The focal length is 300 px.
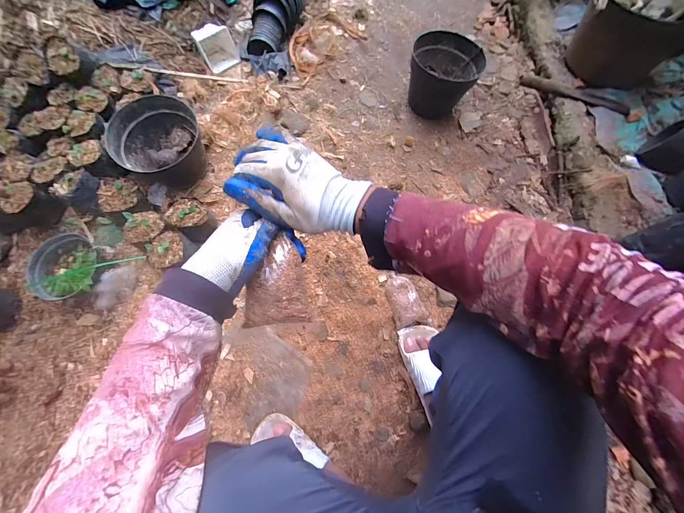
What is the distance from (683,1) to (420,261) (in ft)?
3.53

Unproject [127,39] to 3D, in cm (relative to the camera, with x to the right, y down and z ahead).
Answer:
(-65.1, -65.7, 91.8)

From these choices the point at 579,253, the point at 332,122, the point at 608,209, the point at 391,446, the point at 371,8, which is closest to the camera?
the point at 579,253

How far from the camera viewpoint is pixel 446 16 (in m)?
1.16

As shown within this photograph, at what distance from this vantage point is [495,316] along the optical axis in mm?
286

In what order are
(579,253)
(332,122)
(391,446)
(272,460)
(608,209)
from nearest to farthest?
(579,253) < (272,460) < (391,446) < (608,209) < (332,122)

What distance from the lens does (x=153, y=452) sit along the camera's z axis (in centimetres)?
21.2

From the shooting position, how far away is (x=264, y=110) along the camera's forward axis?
0.91m

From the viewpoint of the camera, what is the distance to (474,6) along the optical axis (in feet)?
3.88

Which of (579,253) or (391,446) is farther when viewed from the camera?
(391,446)

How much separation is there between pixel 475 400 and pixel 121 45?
1270 mm

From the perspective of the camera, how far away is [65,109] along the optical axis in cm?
81.4

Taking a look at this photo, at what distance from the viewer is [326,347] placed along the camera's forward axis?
0.69 metres

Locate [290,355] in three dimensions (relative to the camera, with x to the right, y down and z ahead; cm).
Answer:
(-11.6, 22.3, 68.2)

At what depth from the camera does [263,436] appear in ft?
1.99

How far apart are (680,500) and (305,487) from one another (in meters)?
0.27

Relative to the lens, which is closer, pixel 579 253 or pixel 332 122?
pixel 579 253

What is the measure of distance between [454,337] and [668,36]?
40.51 inches

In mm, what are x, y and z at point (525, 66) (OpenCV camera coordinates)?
(624, -647, 1026)

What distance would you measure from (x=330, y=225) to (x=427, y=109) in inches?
31.61

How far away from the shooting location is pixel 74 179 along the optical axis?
0.75 meters

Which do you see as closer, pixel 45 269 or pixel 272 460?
pixel 272 460

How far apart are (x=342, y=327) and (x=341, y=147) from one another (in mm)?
534
